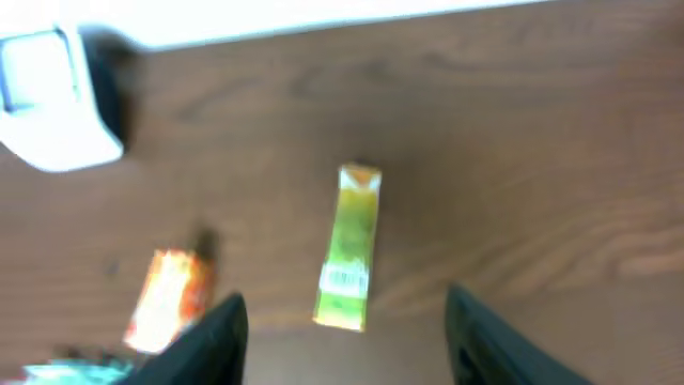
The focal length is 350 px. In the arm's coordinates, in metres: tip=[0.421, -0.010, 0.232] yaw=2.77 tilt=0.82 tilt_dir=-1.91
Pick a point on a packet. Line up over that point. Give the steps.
Packet: at (352, 246)
Spot straight below the gripper: (348, 327)
Offset right in the picture ≈ 0.004 m
Offset up in the picture ≈ 0.062 m
Picture right, in the arm's axes = (cos(yaw), sin(yaw)) = (cos(2.77), sin(2.77)) = (-0.932, 0.363)
Picture up, in the arm's axes = (-sin(yaw), cos(yaw)) = (-0.363, -0.932)
Move = offset right × picture right + offset up × picture up = 0.004 × (-0.932, 0.363) + 0.062 × (-0.363, -0.932) = (-0.026, -0.056) m
Goal = tip + move = (0.421, -0.010) + (-0.026, -0.056) = (0.395, -0.066) m
Length of the move = √((-0.026)² + (-0.056)²) = 0.062 m
Lined up to begin with (within 0.02 m)? 0.062 ≥ 0.02, so no
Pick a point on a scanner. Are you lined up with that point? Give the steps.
Scanner: at (46, 102)
Spot straight below the gripper: (348, 327)
Offset right in the picture ≈ -0.288 m
Offset up in the picture ≈ 0.198 m
Picture right, in the arm's axes = (cos(yaw), sin(yaw)) = (cos(2.77), sin(2.77)) = (-0.932, 0.363)
Picture up, in the arm's axes = (-sin(yaw), cos(yaw)) = (-0.363, -0.932)
Move = offset right × picture right + offset up × picture up = -0.288 × (-0.932, 0.363) + 0.198 × (-0.363, -0.932) = (0.197, -0.289) m
Goal = tip + move = (0.421, -0.010) + (0.197, -0.289) = (0.618, -0.299) m
Length of the move = √(0.197² + (-0.289)²) = 0.350 m
Lined up (within 0.02 m)? 0.350 ≥ 0.02, so no
